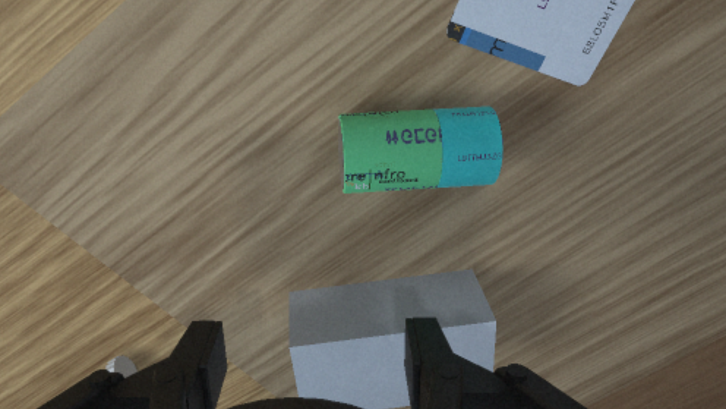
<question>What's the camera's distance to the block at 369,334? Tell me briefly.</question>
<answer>8.0 inches, roughly.</answer>
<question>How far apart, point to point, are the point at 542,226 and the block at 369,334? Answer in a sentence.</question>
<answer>It comes to 3.2 inches.</answer>
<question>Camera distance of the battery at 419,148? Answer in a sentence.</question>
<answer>It's 6.8 inches away.</answer>
